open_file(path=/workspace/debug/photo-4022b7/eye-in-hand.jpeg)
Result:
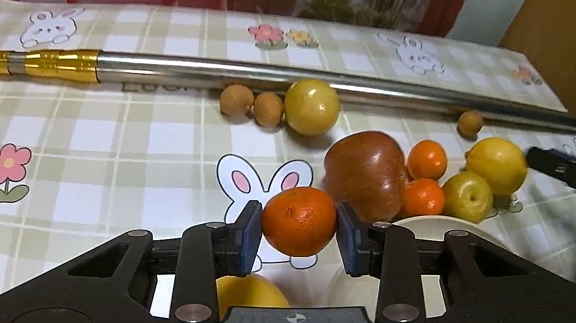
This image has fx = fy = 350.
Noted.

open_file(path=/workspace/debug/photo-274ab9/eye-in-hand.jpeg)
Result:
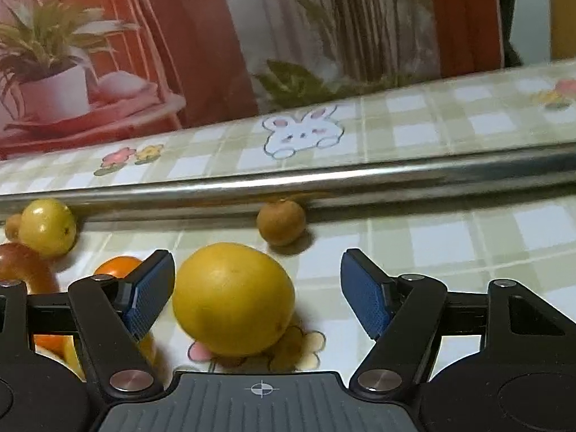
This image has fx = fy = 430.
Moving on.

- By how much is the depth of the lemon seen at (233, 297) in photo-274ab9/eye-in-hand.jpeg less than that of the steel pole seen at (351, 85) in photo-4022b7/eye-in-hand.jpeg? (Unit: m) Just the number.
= 0.148
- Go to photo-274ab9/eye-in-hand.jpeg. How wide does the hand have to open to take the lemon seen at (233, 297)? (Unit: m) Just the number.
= 0.059
